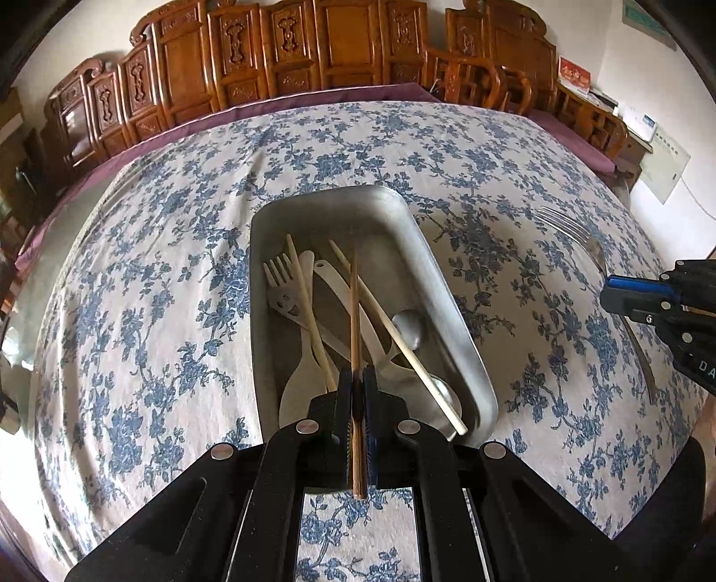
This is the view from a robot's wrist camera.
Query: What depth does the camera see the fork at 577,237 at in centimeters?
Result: 27.1
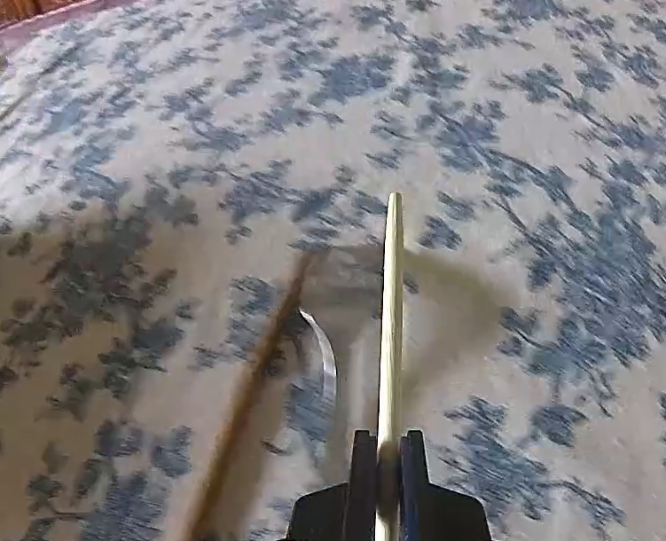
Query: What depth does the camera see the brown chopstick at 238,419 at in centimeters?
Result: 18.1
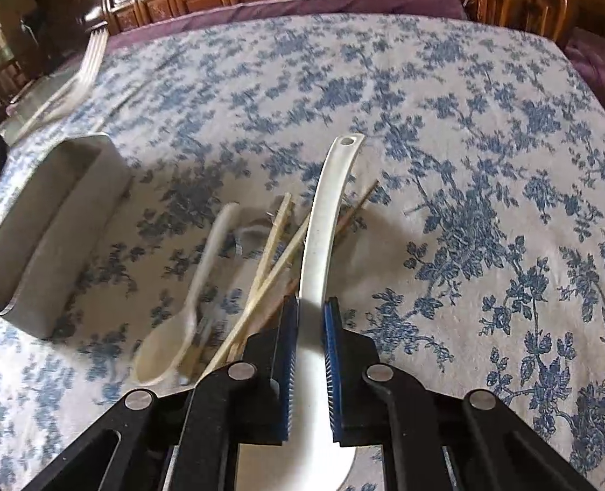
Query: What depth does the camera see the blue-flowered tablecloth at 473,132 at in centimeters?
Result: 27.4
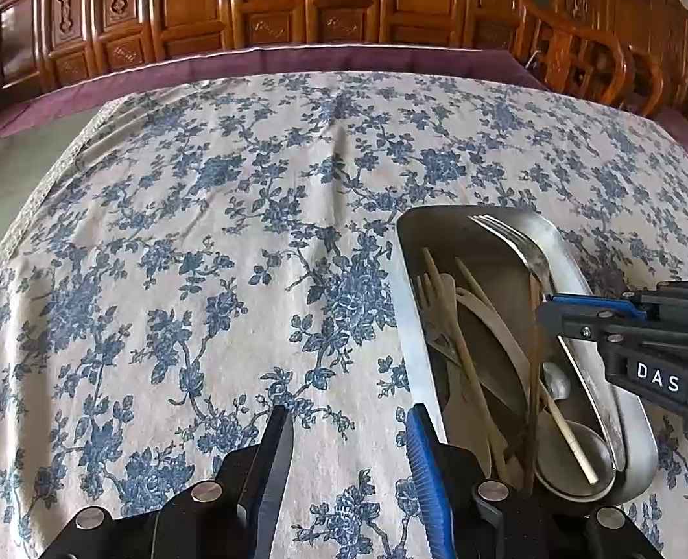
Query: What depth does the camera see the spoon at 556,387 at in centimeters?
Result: 22.5
